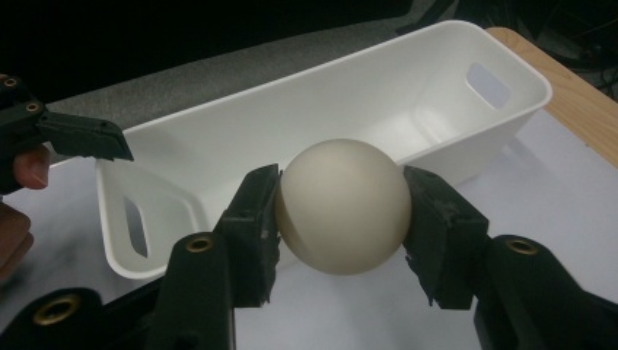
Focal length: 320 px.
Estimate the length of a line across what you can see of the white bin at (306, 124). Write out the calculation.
Real size ~ 27.6 cm
Opposite edges: (101, 221), (539, 73)
Size in pixels = sqrt((539 - 101)**2 + (221 - 73)**2) = 462 px
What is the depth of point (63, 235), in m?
0.269
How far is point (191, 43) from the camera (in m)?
1.101
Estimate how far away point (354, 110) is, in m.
0.273
